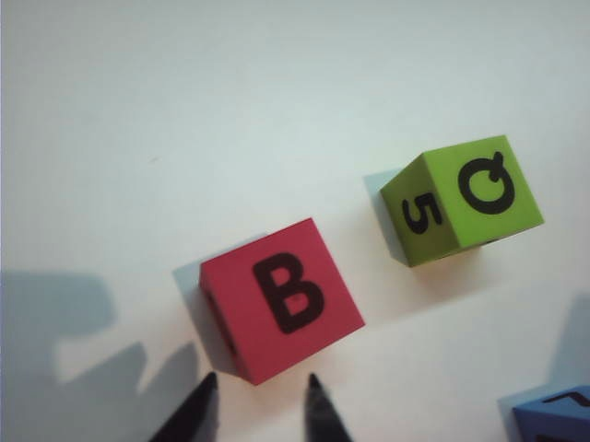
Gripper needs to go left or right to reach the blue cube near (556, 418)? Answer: right
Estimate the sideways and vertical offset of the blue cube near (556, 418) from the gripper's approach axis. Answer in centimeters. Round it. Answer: 13 cm to the right, then 10 cm down
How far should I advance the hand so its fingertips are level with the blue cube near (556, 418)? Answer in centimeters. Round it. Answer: approximately 7 cm
